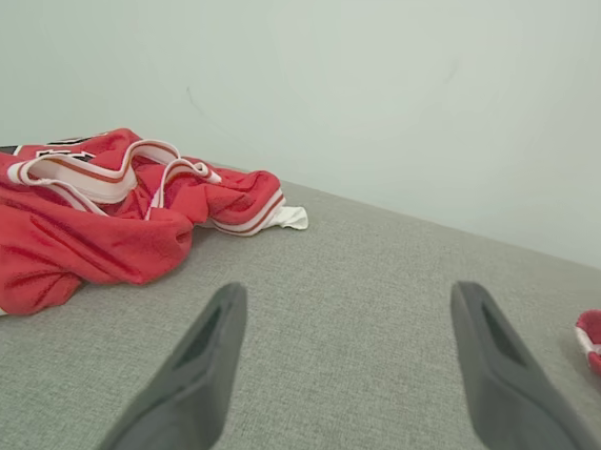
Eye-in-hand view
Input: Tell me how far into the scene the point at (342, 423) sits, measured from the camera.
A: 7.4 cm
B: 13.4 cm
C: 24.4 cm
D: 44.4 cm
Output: C
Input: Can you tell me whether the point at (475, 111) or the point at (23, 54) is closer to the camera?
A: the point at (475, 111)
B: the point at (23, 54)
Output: A
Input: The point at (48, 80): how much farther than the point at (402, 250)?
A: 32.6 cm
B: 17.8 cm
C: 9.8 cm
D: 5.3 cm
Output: A
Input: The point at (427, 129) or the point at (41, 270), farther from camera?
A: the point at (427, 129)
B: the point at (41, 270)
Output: A
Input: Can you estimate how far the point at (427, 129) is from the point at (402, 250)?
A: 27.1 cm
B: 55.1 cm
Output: A
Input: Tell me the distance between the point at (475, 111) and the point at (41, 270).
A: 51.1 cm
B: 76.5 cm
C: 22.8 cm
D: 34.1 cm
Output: A
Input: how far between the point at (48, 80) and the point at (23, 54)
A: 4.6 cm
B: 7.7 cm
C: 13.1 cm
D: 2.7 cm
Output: A
